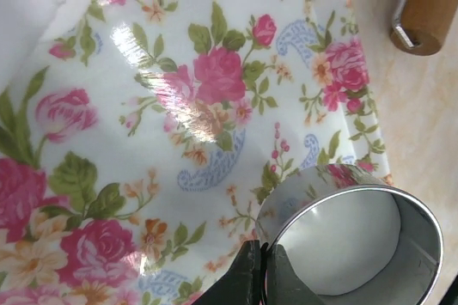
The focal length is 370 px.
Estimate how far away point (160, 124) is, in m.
0.15
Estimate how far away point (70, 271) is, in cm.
13.8
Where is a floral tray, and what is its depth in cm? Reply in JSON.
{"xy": [76, 210], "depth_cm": 13.4}
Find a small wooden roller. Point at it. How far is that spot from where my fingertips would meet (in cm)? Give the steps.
Where the fingertips would meet: at (263, 254), depth ≈ 14.9 cm
Small wooden roller: at (412, 40), depth ≈ 21.6 cm
Forward = object depth − fingertip depth = 21.6 − 14.9 = 6.7 cm
Right of the fingertips ≈ 8.8 cm
Down from the fingertips ≈ -11.6 cm
Straight-line distance = √(forward² + right² + down²) = √(6.7² + 8.8² + (-11.6)²) = 16.0 cm
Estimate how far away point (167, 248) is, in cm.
16.2
